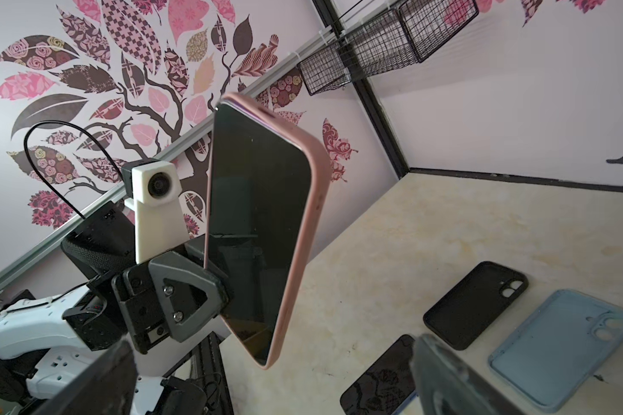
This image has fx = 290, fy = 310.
The TCP must translate sideways to align with the pink-cased phone located at (303, 141), by 0.5 inches right.
In the camera picture, the jaws need to travel toward the pink-cased phone located at (303, 141) by going up.
The remaining forward travel before the fingers are even with the pink-cased phone located at (303, 141) is 1.8 inches.
